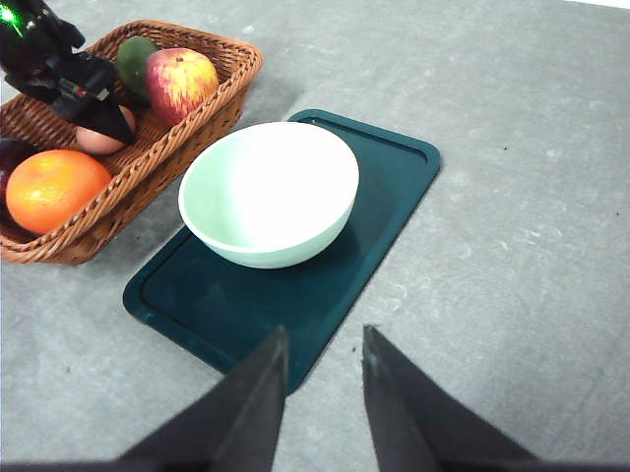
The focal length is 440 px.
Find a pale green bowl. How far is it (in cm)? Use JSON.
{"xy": [268, 192], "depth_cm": 37.1}
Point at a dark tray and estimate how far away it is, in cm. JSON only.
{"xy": [394, 188], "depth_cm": 39.2}
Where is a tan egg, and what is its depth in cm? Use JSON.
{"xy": [92, 141], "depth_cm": 41.9}
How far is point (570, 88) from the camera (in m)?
0.455
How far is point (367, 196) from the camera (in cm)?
39.0
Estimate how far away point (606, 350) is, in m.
0.292
